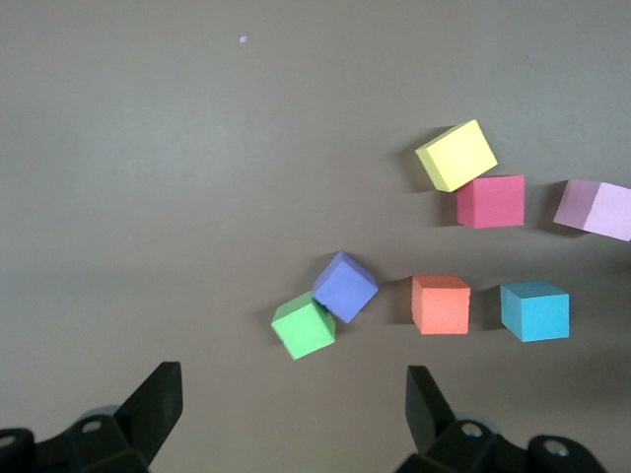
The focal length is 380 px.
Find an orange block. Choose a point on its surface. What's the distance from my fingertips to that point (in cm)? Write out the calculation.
Where the fingertips would meet: at (294, 385), depth ≈ 16.4 cm
Orange block: at (441, 298), depth ≈ 47.9 cm
Forward = object depth - fingertip depth = 47.9 - 16.4 = 31.5 cm
Right of the fingertips ≈ 16.4 cm
Down from the fingertips ≈ 1.0 cm
Distance = sqrt(forward^2 + right^2 + down^2) = sqrt(31.5^2 + 16.4^2 + 1.0^2) = 35.5 cm
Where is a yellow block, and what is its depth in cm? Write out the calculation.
Position in the image: (456, 157)
Edges: (428, 173), (485, 140)
Apparent span = sqrt((485 - 428)^2 + (173 - 140)^2) = 66 px
True span ≈ 7.5 cm
Distance = focal length * true span / apparent span = 380 * 7.5 / 66 = 43.2 cm
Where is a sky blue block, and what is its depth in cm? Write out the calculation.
Position in the image: (535, 307)
Edges: (533, 281), (536, 340)
Apparent span = sqrt((536 - 533)^2 + (340 - 281)^2) = 59 px
True span ≈ 8.0 cm
Distance = focal length * true span / apparent span = 380 * 8.0 / 59 = 51.5 cm
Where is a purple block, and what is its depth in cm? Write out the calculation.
Position in the image: (596, 207)
Edges: (591, 232), (604, 182)
Apparent span = sqrt((604 - 591)^2 + (232 - 182)^2) = 52 px
True span ≈ 6.0 cm
Distance = focal length * true span / apparent span = 380 * 6.0 / 52 = 43.8 cm
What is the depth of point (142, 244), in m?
0.53
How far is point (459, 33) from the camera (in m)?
0.47
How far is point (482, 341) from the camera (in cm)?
55.3
